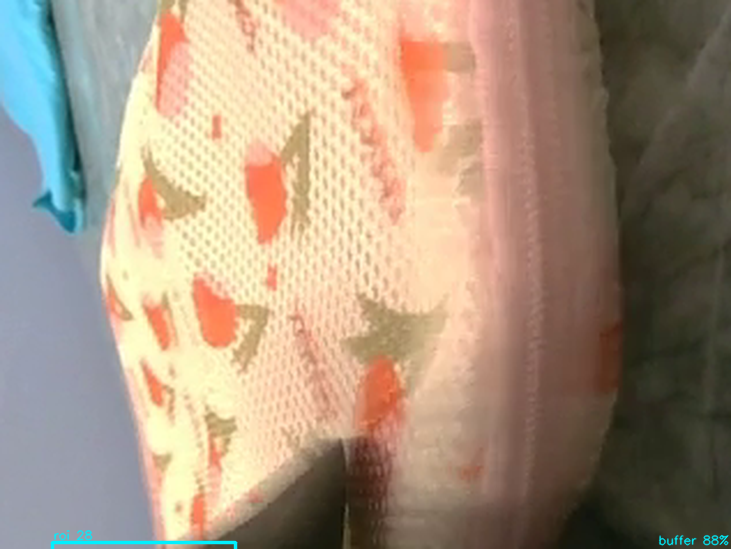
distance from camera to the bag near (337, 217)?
0.143 m.
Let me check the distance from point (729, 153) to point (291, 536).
0.075 m.
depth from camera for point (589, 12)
0.116 m.
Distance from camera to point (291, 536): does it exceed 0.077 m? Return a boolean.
True
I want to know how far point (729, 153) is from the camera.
0.118 m.
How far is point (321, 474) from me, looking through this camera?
0.125 m.
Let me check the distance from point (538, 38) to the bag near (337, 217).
0.045 m.
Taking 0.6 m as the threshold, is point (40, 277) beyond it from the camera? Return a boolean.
True
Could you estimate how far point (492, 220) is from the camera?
0.110 m.
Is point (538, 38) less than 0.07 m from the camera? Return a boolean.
False
